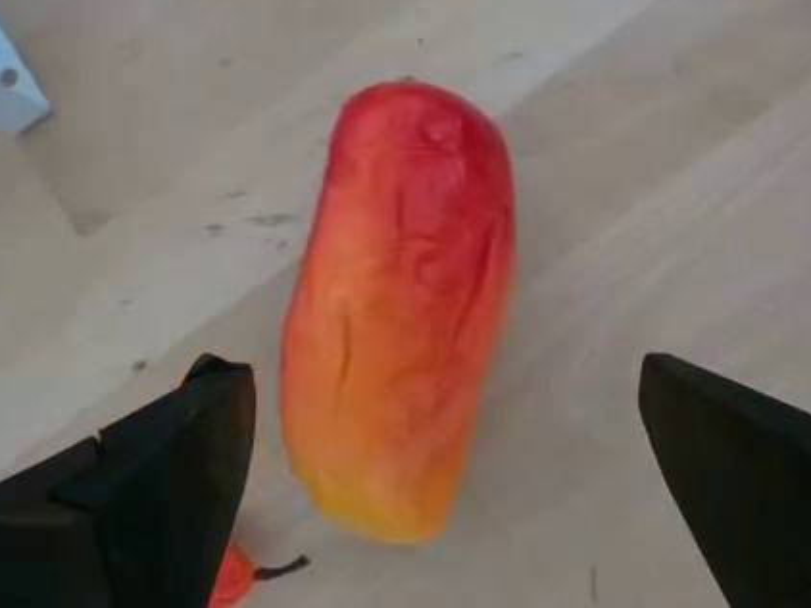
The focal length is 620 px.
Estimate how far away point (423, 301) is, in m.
0.144
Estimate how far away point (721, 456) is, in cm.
8.4
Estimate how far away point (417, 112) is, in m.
0.152
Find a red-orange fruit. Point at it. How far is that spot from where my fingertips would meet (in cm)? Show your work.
Where the fingertips would meet: at (447, 376), depth ≈ 11.0 cm
Red-orange fruit: at (398, 306), depth ≈ 14.3 cm
Forward = object depth - fingertip depth = 14.3 - 11.0 = 3.3 cm
Right of the fingertips ≈ -0.8 cm
Down from the fingertips ≈ -1.0 cm
Distance = √(forward² + right² + down²) = √(3.3² + (-0.8)² + (-1.0)²) = 3.5 cm
